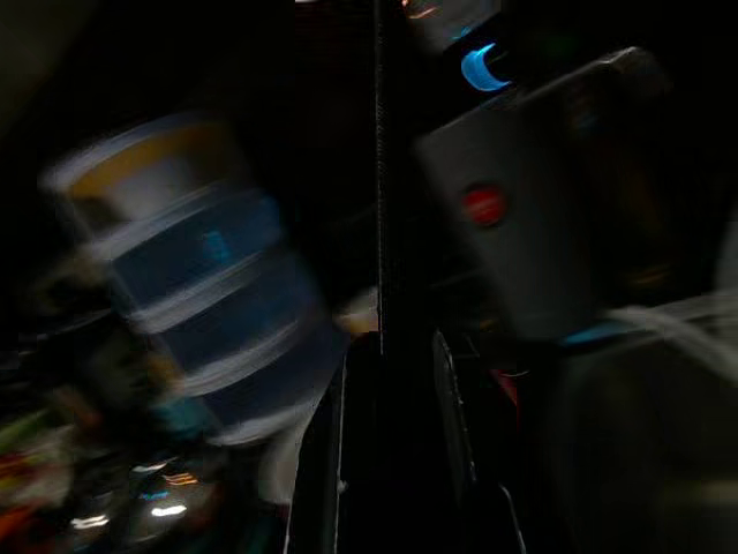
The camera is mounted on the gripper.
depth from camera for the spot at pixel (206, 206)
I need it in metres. 0.539 metres
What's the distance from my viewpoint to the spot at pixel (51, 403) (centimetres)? 86.3 centimetres
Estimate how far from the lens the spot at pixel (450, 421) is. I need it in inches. 3.7 inches
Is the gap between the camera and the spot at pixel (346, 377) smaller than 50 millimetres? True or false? false
